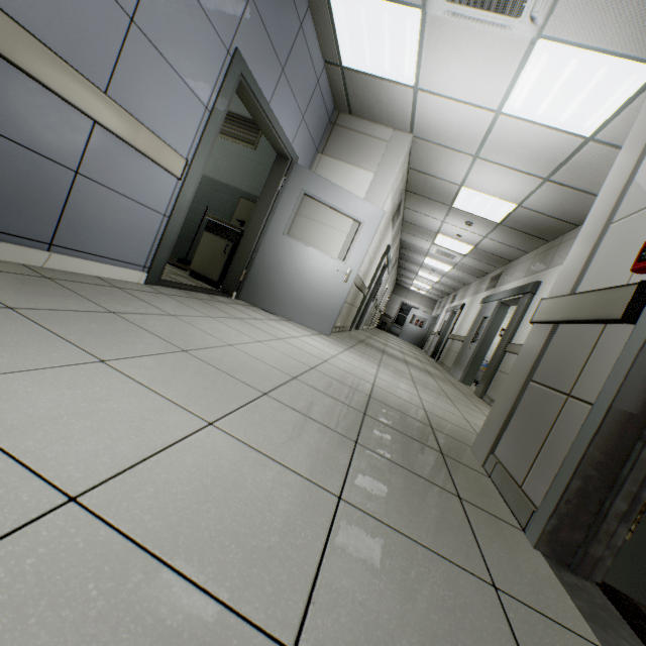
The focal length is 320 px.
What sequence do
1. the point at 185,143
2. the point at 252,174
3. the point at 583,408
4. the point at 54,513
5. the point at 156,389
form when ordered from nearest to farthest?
the point at 54,513 → the point at 156,389 → the point at 583,408 → the point at 185,143 → the point at 252,174

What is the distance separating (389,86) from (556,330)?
12.3ft

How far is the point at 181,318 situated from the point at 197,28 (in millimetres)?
2137

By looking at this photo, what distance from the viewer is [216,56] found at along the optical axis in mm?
2631

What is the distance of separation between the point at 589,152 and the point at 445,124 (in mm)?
1693

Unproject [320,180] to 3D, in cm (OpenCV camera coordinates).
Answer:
(-3, -198, 447)

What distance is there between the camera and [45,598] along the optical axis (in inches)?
18.6

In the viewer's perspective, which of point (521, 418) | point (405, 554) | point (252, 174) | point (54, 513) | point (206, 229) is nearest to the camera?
point (54, 513)

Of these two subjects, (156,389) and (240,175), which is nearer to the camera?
(156,389)

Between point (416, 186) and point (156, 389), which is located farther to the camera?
point (416, 186)

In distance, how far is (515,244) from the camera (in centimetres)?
711

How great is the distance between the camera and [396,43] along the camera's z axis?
11.2ft

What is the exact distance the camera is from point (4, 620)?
17.0 inches

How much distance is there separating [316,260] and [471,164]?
111 inches

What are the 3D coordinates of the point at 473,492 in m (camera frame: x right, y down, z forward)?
(0.73, 0.81, 1.56)

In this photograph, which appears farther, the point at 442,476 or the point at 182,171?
the point at 182,171

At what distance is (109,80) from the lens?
199cm

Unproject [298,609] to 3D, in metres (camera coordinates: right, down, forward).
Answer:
(-0.05, 0.55, 0.62)

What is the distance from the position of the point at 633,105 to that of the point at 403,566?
4.26m

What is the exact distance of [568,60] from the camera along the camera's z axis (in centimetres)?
280

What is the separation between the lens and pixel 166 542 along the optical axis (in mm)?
636

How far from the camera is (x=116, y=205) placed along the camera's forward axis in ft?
7.84

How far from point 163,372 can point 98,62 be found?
6.37 feet
